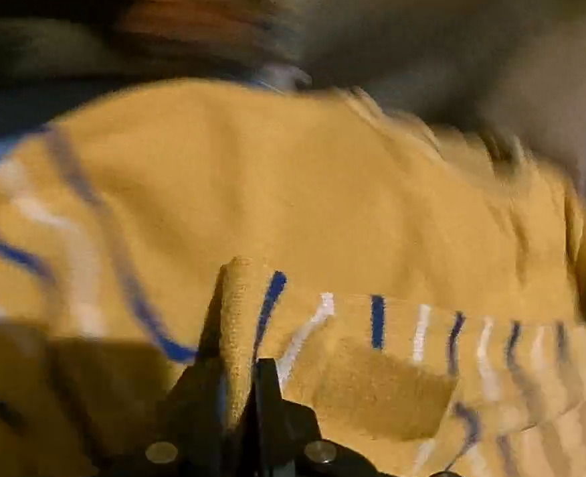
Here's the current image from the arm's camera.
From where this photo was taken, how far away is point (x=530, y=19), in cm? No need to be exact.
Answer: I'd estimate 20 cm.
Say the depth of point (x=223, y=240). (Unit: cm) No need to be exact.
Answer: Depth: 14 cm.
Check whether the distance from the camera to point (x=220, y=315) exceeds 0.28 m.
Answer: No
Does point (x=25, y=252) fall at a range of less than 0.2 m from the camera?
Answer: Yes
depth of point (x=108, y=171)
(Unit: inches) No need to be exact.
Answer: Roughly 5 in.
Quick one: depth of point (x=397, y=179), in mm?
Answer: It's 179 mm away.
